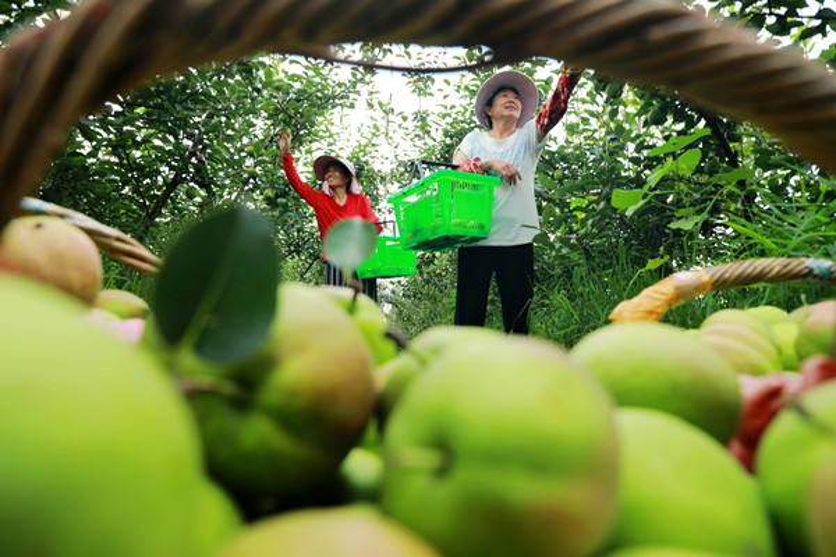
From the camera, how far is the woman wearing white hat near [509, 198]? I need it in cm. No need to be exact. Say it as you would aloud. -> Three hundred sixty-one centimetres
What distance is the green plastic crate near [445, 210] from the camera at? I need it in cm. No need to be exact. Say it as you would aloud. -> Three hundred forty-six centimetres
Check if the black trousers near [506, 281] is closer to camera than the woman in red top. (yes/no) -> Yes
